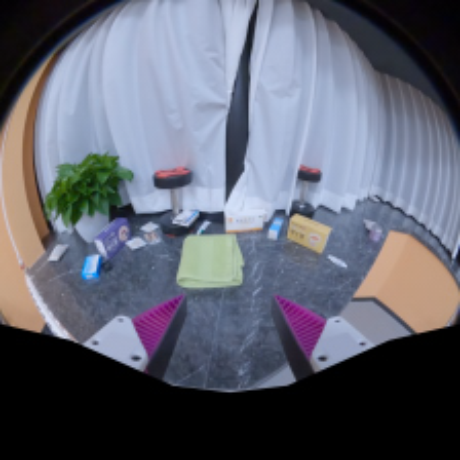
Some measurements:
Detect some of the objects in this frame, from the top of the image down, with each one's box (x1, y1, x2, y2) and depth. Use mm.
white orange box: [226, 209, 265, 232]; 777 mm
yellow box: [288, 214, 333, 253]; 658 mm
purple box: [94, 218, 131, 261]; 630 mm
blue box: [269, 218, 283, 240]; 758 mm
white packet: [140, 222, 158, 232]; 805 mm
green folded towel: [177, 234, 244, 288]; 560 mm
white packet: [125, 236, 146, 251]; 685 mm
blue box: [82, 255, 103, 279]; 494 mm

